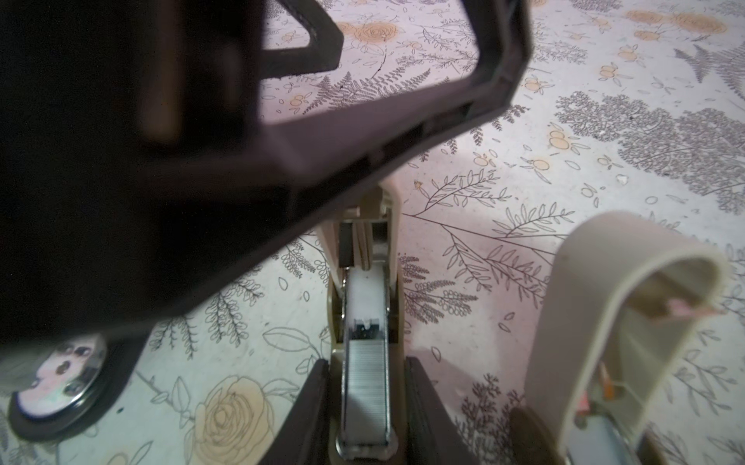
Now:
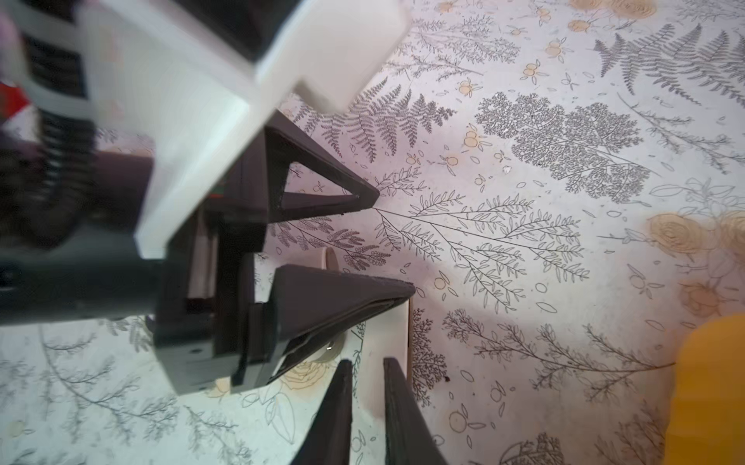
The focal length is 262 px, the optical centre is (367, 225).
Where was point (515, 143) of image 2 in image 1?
[620, 148]
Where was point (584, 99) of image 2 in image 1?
[689, 103]
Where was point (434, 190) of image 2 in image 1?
[524, 202]
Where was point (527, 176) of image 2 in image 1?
[655, 189]
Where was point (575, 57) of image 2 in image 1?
[657, 62]
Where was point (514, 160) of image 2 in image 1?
[628, 167]
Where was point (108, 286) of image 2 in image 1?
moved
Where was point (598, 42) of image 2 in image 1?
[678, 51]
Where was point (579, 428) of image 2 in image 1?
out of view
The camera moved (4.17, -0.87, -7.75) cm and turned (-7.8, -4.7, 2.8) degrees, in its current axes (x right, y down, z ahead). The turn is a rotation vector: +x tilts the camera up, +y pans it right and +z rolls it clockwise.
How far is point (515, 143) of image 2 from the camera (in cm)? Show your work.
In image 1: (620, 148)
Lens distortion: small
Corrected for the turn = (620, 148) rotated by (7.8, 4.7, -2.8) degrees = (677, 83)
Disparity in x = 677 - 515 = 162 px
Pixels from centre = 677 - 367 = 310 px
Depth = (focal length * move right - pixels from centre * move ahead) / disparity = (262 * 4.17 - 310 * (-7.75)) / 162 = (1092.54 - (-2402.5)) / 162 = 3495.04 / 162 = 21.6 cm
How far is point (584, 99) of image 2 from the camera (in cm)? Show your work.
In image 1: (689, 103)
Lens distortion: small
Corrected for the turn = (689, 103) rotated by (7.8, 4.7, -2.8) degrees = (774, 17)
Disparity in x = 774 - 584 = 190 px
Pixels from centre = 774 - 367 = 407 px
Depth = (focal length * move right - pixels from centre * move ahead) / disparity = (262 * 4.17 - 407 * (-7.75)) / 190 = (1092.54 - (-3154.25)) / 190 = 4246.79 / 190 = 22.4 cm
